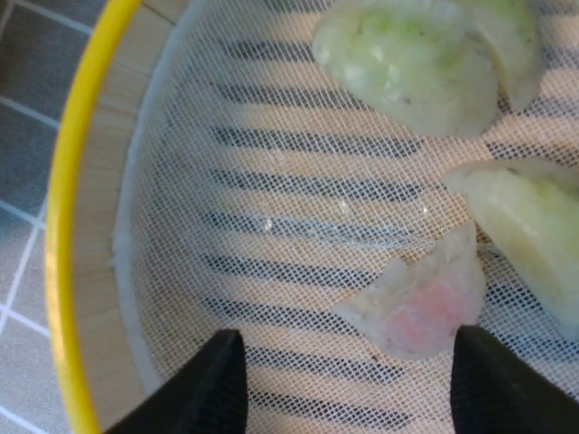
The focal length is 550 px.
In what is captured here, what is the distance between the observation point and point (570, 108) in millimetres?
152

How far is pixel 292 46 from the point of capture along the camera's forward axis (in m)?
0.173

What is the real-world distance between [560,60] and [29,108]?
19.2 centimetres

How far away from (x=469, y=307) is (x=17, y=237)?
7.00 inches

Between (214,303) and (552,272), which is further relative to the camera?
(214,303)

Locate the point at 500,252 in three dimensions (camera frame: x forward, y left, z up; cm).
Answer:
(14.5, -5.7, -1.0)

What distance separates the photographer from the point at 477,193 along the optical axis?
143mm

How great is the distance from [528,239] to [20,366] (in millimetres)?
200

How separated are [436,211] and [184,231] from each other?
0.270ft

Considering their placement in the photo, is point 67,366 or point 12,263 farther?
point 12,263

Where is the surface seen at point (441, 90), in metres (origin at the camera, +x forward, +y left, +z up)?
(0.139, -0.039, 0.032)

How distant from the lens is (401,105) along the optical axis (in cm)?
14.0

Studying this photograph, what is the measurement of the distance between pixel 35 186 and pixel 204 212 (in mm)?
85

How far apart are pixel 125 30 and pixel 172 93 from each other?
3.4 cm

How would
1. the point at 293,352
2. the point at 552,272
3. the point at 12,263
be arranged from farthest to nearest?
1. the point at 12,263
2. the point at 293,352
3. the point at 552,272

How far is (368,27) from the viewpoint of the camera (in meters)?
0.141

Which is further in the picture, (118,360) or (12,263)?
(12,263)

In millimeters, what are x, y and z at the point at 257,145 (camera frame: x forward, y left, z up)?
(177, 10, 23)

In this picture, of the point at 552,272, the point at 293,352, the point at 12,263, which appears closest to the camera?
the point at 552,272

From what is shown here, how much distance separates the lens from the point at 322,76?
171mm

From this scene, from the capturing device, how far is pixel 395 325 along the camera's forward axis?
0.163 metres

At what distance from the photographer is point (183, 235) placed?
185 millimetres

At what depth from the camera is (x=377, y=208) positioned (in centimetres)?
16.7
